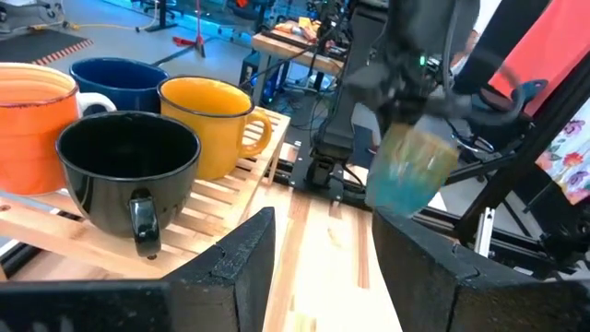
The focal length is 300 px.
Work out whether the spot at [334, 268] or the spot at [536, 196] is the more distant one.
spot at [536, 196]
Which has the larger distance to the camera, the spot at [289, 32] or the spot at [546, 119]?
spot at [289, 32]
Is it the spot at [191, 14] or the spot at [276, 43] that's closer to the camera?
spot at [276, 43]
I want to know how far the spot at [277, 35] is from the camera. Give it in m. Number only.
2.03
